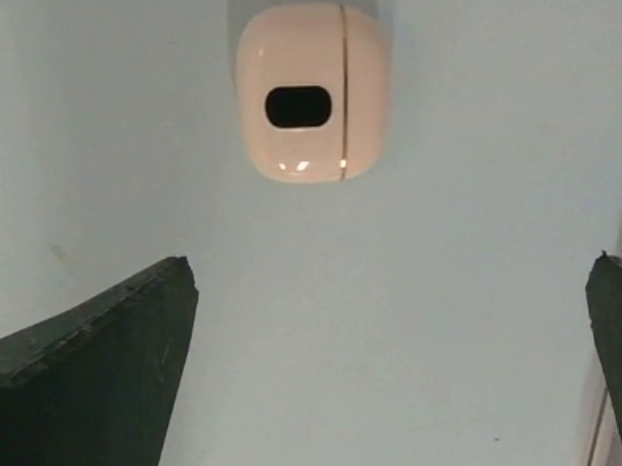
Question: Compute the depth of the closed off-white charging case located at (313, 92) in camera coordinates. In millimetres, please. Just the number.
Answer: 192

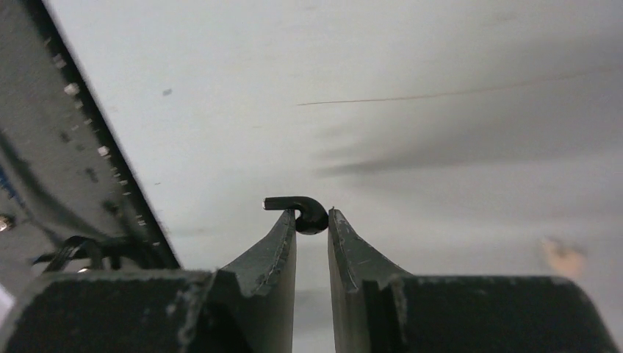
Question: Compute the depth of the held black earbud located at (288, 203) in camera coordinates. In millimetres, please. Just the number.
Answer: 144

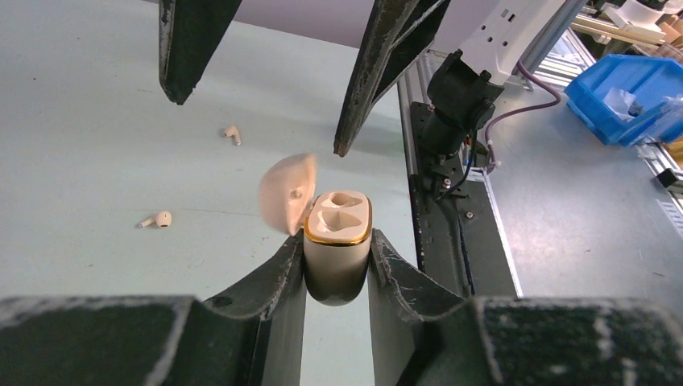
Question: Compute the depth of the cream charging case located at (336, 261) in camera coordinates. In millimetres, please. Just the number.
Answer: 110

